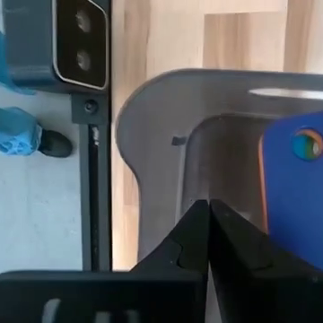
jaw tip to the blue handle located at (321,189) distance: 0.040 m
